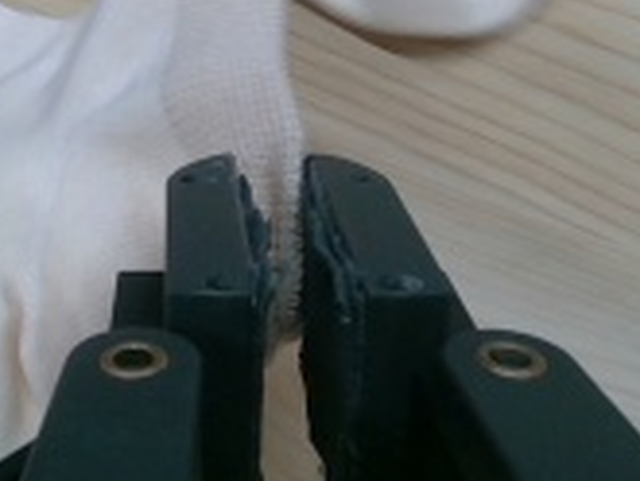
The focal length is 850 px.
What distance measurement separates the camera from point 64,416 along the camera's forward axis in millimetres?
62

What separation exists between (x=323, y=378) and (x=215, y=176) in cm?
2.7

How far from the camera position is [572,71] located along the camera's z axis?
0.17 metres

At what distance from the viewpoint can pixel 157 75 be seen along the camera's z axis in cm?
12.8

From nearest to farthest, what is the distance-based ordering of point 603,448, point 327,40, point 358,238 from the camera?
point 603,448 < point 358,238 < point 327,40

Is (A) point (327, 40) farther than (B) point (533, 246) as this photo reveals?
Yes

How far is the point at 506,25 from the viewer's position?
170 mm

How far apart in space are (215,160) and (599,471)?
58mm

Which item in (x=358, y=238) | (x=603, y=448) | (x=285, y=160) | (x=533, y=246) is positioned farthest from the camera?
(x=533, y=246)

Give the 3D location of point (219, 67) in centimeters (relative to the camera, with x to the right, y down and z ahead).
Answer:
(-1.5, -2.6, 12.4)

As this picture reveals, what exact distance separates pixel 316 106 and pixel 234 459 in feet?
0.32

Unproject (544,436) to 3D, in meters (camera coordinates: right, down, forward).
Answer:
(0.016, 0.014, 0.065)

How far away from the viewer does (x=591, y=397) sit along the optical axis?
7.0cm

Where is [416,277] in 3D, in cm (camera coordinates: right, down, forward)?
(0.9, 0.3, 8.0)

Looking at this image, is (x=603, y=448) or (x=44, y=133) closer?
(x=603, y=448)

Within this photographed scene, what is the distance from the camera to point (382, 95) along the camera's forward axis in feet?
0.54

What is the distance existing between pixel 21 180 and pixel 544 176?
90 mm

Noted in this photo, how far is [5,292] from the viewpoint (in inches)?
4.64

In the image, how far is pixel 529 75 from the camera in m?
0.17

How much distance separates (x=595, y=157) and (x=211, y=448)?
104 mm

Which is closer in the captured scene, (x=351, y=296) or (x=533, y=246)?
(x=351, y=296)

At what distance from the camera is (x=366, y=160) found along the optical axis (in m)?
0.16

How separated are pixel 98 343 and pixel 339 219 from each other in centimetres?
3.0
